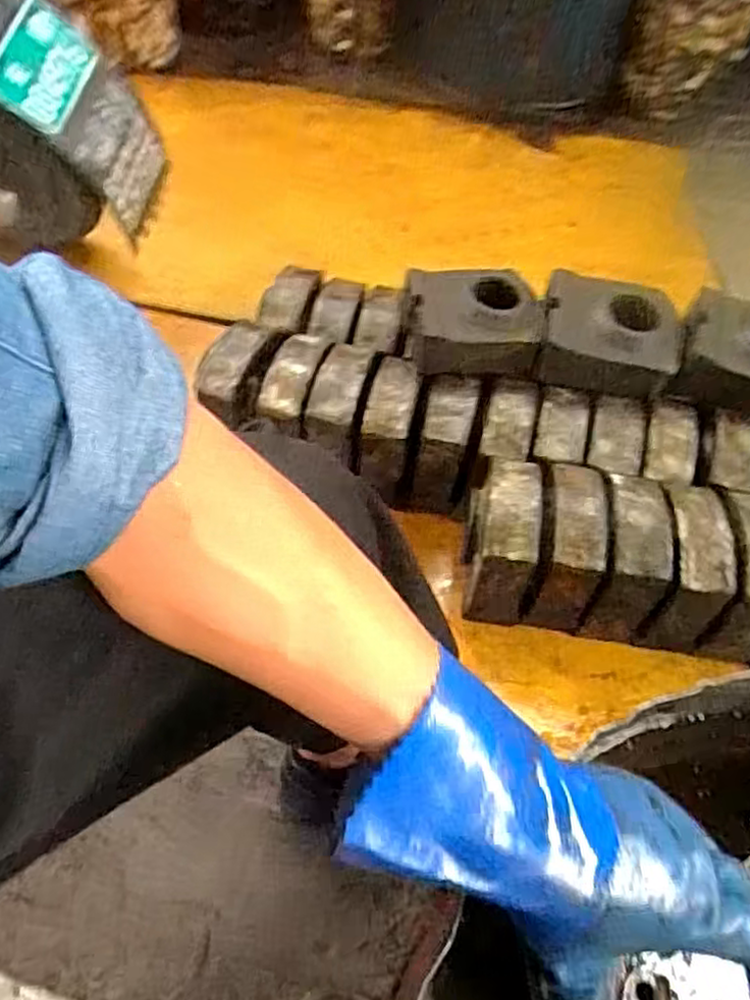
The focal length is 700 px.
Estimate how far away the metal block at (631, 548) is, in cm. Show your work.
Opposite edges: (650, 481), (618, 641)
Actual span ≈ 20.9 cm
Span in pixels = √((650 − 618)² + (641 − 481)²) = 163 px
Distance = focal length × actual span ÷ span in pixels = 700 × 20.9 ÷ 163 = 89.8 cm
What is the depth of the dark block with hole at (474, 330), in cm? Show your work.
Opposite edges: (406, 321), (543, 321)
Actual span ≈ 19.8 cm
Span in pixels = 543 − 406 = 137 px
Distance = focal length × actual span ÷ span in pixels = 700 × 19.8 ÷ 137 = 101.2 cm
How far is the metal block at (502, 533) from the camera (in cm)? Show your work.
Opposite edges: (510, 461), (495, 624)
Actual span ≈ 21.2 cm
Span in pixels = √((510 − 495)² + (624 − 461)²) = 164 px
Distance = focal length × actual span ÷ span in pixels = 700 × 21.2 ÷ 164 = 90.5 cm
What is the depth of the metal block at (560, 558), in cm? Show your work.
Opposite edges: (583, 467), (558, 630)
Actual span ≈ 21.4 cm
Span in pixels = √((583 − 558)² + (630 − 467)²) = 165 px
Distance = focal length × actual span ÷ span in pixels = 700 × 21.4 ÷ 165 = 90.8 cm
